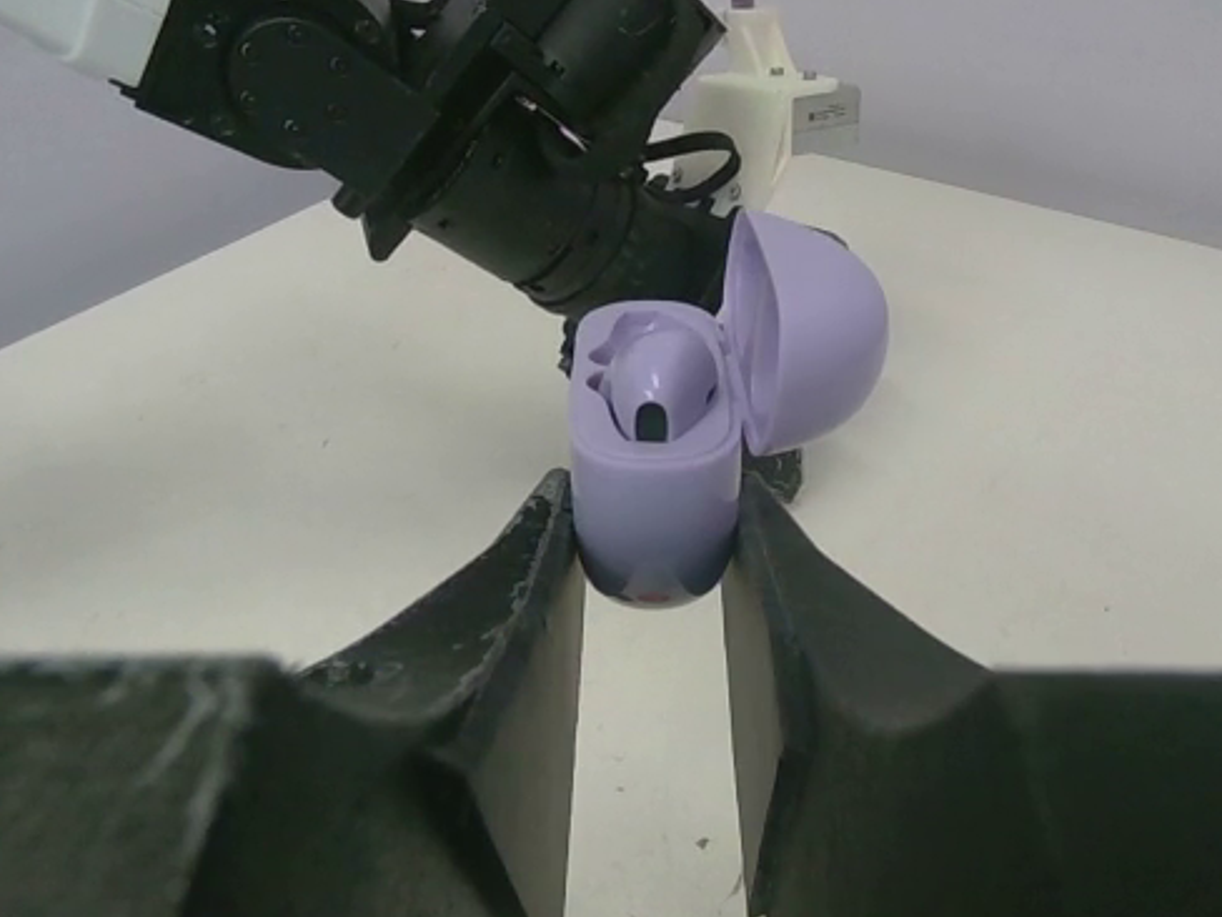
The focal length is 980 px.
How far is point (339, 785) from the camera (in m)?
0.045
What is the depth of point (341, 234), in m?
0.733
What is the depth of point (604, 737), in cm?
35.4
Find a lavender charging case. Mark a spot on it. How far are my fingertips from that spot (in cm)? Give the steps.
Where the fingertips would meet: at (658, 493), depth ≈ 14.9 cm
Lavender charging case: at (677, 384), depth ≈ 11.0 cm
Ahead = object depth - fingertip depth = 11.0 - 14.9 = -3.9 cm
Right of the fingertips ≈ 0.3 cm
Down from the fingertips ≈ -1.7 cm
Distance = sqrt(ahead^2 + right^2 + down^2) = sqrt((-3.9)^2 + 0.3^2 + (-1.7)^2) = 4.3 cm
